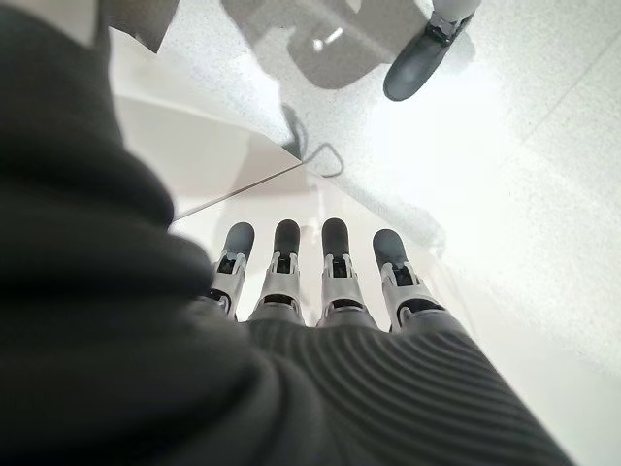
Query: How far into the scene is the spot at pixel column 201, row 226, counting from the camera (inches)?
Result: 7.4 inches
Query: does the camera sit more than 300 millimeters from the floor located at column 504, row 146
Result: Yes
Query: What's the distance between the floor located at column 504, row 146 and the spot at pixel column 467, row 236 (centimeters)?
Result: 16.8 centimeters
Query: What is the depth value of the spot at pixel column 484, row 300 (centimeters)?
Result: 42.4 centimeters
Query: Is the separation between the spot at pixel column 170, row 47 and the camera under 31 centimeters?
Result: No
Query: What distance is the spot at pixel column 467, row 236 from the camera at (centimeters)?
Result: 54.5 centimeters
